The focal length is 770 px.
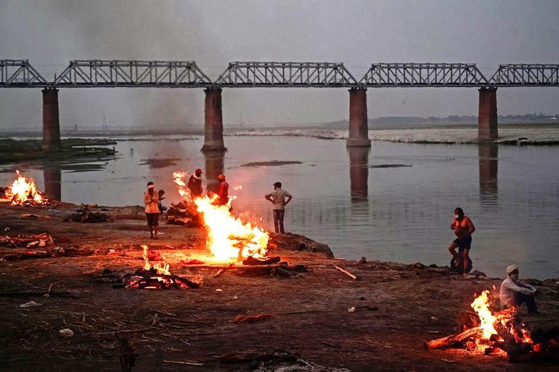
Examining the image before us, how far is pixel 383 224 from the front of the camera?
30531mm

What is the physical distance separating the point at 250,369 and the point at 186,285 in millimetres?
5221

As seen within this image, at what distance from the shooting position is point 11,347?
11.0 m

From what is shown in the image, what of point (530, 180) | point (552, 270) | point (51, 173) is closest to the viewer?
point (552, 270)

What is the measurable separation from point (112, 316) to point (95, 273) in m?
3.43

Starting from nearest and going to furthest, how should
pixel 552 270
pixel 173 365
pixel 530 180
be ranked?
1. pixel 173 365
2. pixel 552 270
3. pixel 530 180

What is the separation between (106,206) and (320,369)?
84.7ft

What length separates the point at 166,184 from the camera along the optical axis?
167 feet

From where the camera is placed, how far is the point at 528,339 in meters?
10.6

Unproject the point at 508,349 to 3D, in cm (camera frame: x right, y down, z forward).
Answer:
(313, 224, 1057)

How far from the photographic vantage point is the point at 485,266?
20.7 m

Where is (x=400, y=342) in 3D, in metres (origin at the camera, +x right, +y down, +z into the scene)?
(1.78, 2.32, 11.44)

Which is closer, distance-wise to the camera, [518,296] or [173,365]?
[173,365]

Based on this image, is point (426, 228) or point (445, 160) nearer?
point (426, 228)

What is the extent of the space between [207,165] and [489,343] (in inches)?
2507

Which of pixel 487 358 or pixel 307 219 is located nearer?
pixel 487 358

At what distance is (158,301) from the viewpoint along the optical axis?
1380 centimetres

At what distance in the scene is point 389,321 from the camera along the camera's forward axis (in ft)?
41.7

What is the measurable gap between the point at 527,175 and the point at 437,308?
43.8 meters

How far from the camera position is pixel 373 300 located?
14.1 meters

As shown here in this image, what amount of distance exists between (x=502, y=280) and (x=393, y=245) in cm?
855

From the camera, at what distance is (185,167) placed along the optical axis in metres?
69.9

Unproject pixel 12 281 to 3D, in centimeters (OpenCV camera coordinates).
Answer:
(-523, 188, 1515)
